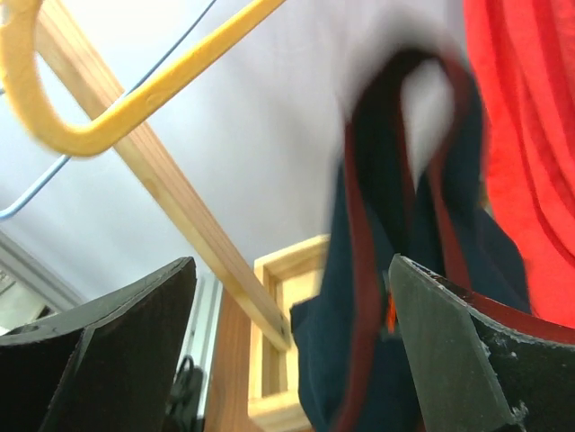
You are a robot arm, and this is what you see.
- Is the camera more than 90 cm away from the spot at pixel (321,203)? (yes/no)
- No
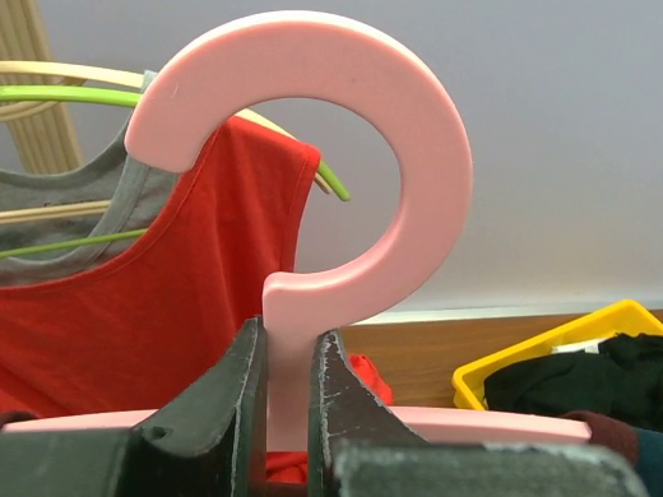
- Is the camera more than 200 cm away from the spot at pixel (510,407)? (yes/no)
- No
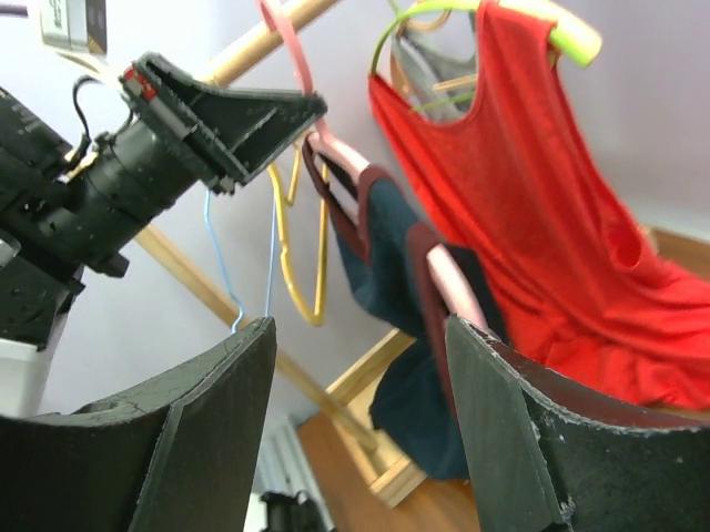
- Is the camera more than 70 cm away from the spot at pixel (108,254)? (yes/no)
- No
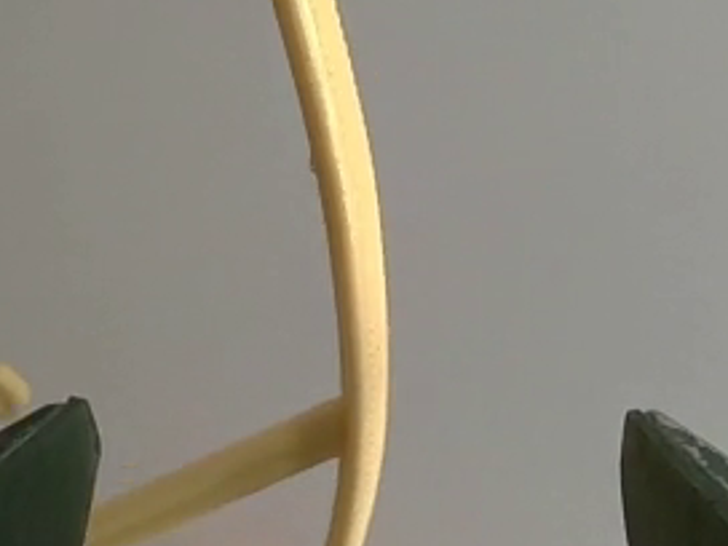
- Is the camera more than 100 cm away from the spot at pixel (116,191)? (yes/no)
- No
